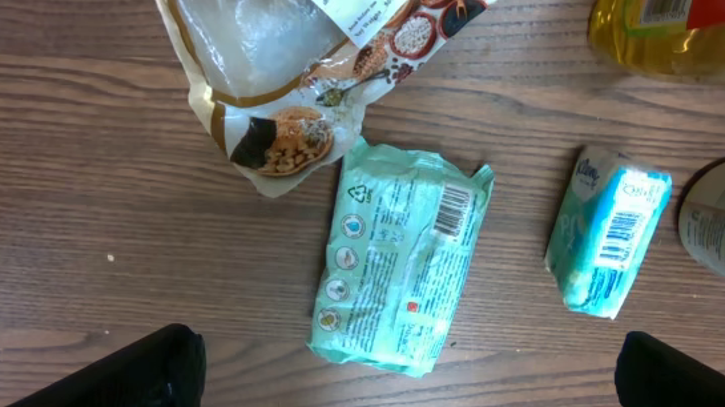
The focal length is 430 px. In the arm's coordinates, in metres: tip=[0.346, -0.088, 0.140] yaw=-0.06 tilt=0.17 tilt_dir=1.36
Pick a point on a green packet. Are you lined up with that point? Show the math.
Green packet: at (410, 205)
Spot straight below the gripper: (399, 194)
Gap right in the picture ≈ 0.005 m
Gap up in the picture ≈ -0.007 m
Picture right, in the arm's axes = (cos(yaw), sin(yaw)) = (cos(-0.06), sin(-0.06)) = (0.998, -0.060)
Picture up, in the arm's axes = (-sin(yaw), cos(yaw)) = (0.060, 0.998)
Move = gap right * picture right + gap up * picture up = 0.005 * (0.998, -0.060) + (-0.007) * (0.060, 0.998) = (0.005, -0.007) m
Goal = tip + move = (0.346, -0.088) + (0.005, -0.007) = (0.351, -0.095) m
Distance to move = sqrt(0.005^2 + (-0.007)^2) = 0.009 m
Lined up (within 0.02 m)? 0.009 < 0.02, so yes
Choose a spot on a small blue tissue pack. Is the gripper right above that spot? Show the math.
Small blue tissue pack: at (620, 190)
Spot straight below the gripper: (399, 194)
Gap right in the picture ≈ 0.096 m
Gap up in the picture ≈ 0.010 m
Picture right, in the arm's axes = (cos(yaw), sin(yaw)) = (cos(-0.06), sin(-0.06)) = (0.998, -0.060)
Picture up, in the arm's axes = (-sin(yaw), cos(yaw)) = (0.060, 0.998)
Move = gap right * picture right + gap up * picture up = 0.096 * (0.998, -0.060) + 0.010 * (0.060, 0.998) = (0.096, 0.004) m
Goal = tip + move = (0.346, -0.088) + (0.096, 0.004) = (0.442, -0.084) m
Distance to move = sqrt(0.096^2 + 0.004^2) = 0.096 m
Lined up (within 0.02 m)? 0.096 >= 0.02, so no
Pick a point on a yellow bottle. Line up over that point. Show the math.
Yellow bottle: at (700, 19)
Spot straight below the gripper: (399, 194)
Gap right in the picture ≈ 0.095 m
Gap up in the picture ≈ 0.076 m
Picture right, in the arm's axes = (cos(yaw), sin(yaw)) = (cos(-0.06), sin(-0.06)) = (0.998, -0.060)
Picture up, in the arm's axes = (-sin(yaw), cos(yaw)) = (0.060, 0.998)
Move = gap right * picture right + gap up * picture up = 0.095 * (0.998, -0.060) + 0.076 * (0.060, 0.998) = (0.099, 0.070) m
Goal = tip + move = (0.346, -0.088) + (0.099, 0.070) = (0.445, -0.018) m
Distance to move = sqrt(0.099^2 + 0.070^2) = 0.121 m
Lined up before moving (within 0.02 m)? 0.121 >= 0.02, so no
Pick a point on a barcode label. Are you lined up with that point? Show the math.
Barcode label: at (454, 209)
Spot straight below the gripper: (399, 194)
Gap right in the picture ≈ 0.028 m
Gap up in the picture ≈ -0.008 m
Picture right, in the arm's axes = (cos(yaw), sin(yaw)) = (cos(-0.06), sin(-0.06)) = (0.998, -0.060)
Picture up, in the arm's axes = (-sin(yaw), cos(yaw)) = (0.060, 0.998)
Move = gap right * picture right + gap up * picture up = 0.028 * (0.998, -0.060) + (-0.008) * (0.060, 0.998) = (0.027, -0.010) m
Goal = tip + move = (0.346, -0.088) + (0.027, -0.010) = (0.373, -0.098) m
Distance to move = sqrt(0.027^2 + (-0.010)^2) = 0.029 m
Lined up (within 0.02 m)? 0.029 >= 0.02, so no
